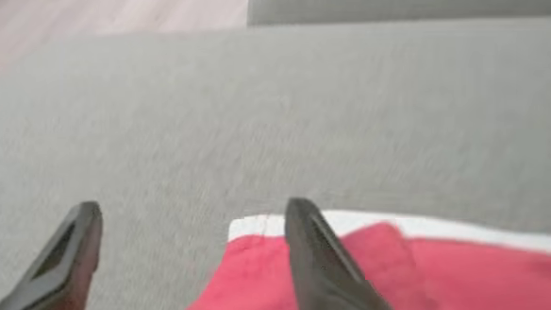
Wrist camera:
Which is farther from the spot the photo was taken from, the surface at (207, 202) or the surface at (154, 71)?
surface at (154, 71)
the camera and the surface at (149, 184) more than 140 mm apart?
yes
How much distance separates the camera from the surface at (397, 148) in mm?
251
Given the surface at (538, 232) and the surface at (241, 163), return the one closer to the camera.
surface at (538, 232)
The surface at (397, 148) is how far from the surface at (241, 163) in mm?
83
